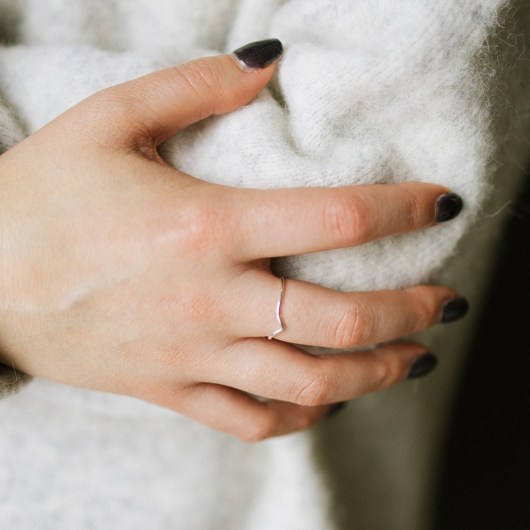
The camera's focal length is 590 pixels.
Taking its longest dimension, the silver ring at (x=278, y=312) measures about 1.8 cm.
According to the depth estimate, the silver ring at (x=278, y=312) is 17.4 cm from the camera.
